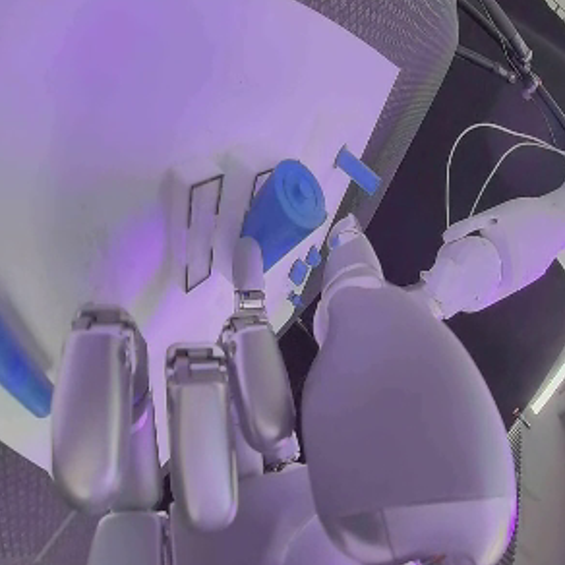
Input: What is the depth value of the spot at pixel column 192, row 333? (Unit: centimeters) Round it.
Output: 19 cm.
Input: Looking at this photo, what's the depth of the spot at pixel column 269, row 80? (Unit: centimeters) Round it.
Output: 12 cm.
Input: Which is the more distant of the spot at pixel column 157, row 237 and the spot at pixel column 155, row 355?
Output: The spot at pixel column 155, row 355.
Input: I'd like the distance from the camera to the spot at pixel column 308, row 31. (Unit: centimeters) Round it.
Output: 12 cm.
Input: What depth does the camera see the spot at pixel column 142, row 297 at? (Unit: centimeters) Round it.
Output: 13 cm.
Input: Between the spot at pixel column 142, row 297 and the spot at pixel column 157, row 237, what's the distance? (Unit: centimeters) Round it.
Output: 3 cm.
Input: the depth at the spot at pixel column 165, row 275? (Unit: centimeters) Round it.
Output: 13 cm.
